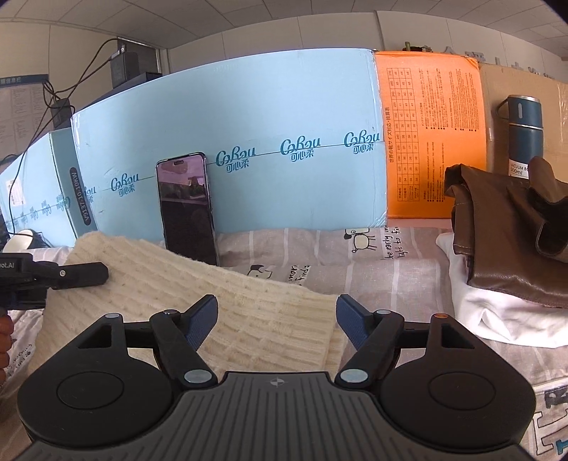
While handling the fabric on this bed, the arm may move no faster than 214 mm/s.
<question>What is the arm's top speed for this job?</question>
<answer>214 mm/s</answer>
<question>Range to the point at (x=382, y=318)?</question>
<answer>3.6 inches.</answer>
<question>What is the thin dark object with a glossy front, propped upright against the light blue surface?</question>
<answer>It is a phone.</answer>
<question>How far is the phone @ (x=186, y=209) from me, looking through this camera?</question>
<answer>13.1 inches.</answer>
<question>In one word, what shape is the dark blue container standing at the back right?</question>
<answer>Cylindrical</answer>
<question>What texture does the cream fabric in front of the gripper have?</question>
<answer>Fine ribbed lines</answer>
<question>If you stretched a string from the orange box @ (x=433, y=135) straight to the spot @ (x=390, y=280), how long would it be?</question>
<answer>10.7 inches.</answer>
